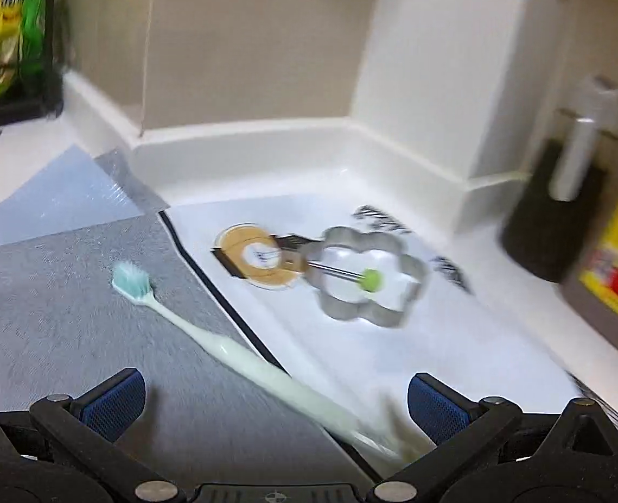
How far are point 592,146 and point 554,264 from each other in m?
0.119

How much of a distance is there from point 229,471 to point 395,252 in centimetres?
20.2

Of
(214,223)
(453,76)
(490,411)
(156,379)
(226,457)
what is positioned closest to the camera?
(490,411)

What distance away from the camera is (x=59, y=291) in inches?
7.43

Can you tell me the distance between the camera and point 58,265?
20.2 centimetres

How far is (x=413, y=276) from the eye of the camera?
0.891 feet

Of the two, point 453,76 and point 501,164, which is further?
point 501,164

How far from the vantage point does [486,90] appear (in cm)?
29.7

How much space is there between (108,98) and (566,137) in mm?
400

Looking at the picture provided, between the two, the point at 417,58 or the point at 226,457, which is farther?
the point at 417,58

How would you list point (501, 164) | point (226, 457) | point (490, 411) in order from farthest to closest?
point (501, 164) > point (226, 457) > point (490, 411)

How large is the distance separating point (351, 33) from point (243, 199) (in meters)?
0.199

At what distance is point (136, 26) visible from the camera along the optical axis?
24.3cm

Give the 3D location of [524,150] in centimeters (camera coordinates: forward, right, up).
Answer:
(39.2, 23.6, 11.2)

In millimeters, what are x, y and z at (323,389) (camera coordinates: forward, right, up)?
(183, 7, -64)

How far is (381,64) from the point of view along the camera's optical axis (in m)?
0.363

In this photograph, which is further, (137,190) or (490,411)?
(137,190)

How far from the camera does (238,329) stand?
0.669 ft

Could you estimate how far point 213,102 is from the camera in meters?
0.305

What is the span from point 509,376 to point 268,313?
14.2 cm

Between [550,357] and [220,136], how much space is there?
28.8 cm

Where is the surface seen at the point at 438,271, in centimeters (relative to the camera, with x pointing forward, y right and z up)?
(28.1, 9.3, -1.4)

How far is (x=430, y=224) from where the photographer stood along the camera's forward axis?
36.1cm
